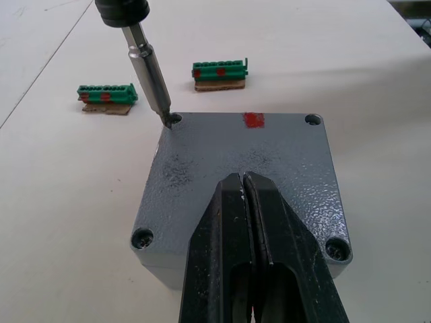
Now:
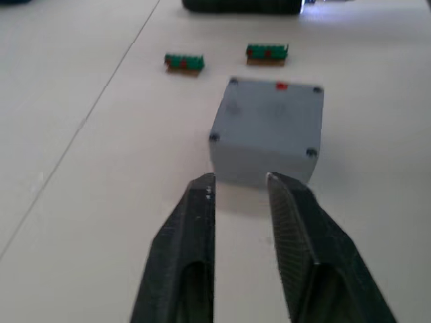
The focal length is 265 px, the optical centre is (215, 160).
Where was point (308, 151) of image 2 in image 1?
moved
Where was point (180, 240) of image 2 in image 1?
on the gripper
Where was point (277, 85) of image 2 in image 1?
moved
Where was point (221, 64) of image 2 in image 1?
hidden
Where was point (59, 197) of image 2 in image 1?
out of view
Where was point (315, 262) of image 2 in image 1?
on the gripper
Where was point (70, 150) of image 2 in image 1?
out of view
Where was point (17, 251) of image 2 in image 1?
out of view
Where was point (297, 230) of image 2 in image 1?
on the gripper
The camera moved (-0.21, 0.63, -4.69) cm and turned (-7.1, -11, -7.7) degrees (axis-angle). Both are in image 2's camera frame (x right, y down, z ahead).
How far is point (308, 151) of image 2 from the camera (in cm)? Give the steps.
Match in image 1: it moved, so can't triangulate
Estimated depth ≈ 16.7 cm
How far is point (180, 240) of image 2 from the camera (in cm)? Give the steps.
Match in image 1: it moves with the camera, so can't triangulate
Estimated depth ≈ 6.1 cm
